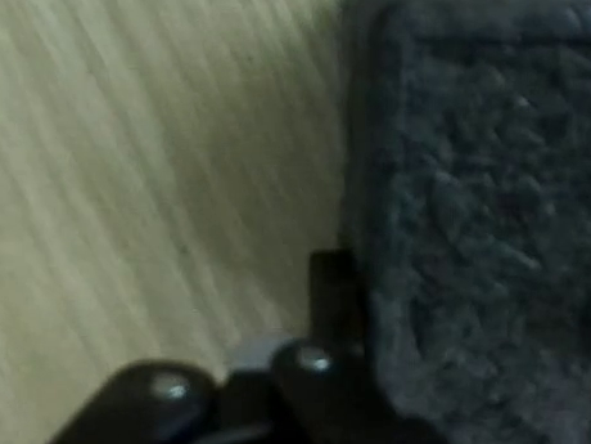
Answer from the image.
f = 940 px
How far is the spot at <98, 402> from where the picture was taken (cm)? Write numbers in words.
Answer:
Eleven centimetres.
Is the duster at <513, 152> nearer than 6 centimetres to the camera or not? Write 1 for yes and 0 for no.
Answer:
0
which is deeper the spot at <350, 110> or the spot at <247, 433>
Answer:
The spot at <350, 110>.
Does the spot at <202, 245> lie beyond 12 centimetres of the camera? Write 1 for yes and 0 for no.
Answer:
1
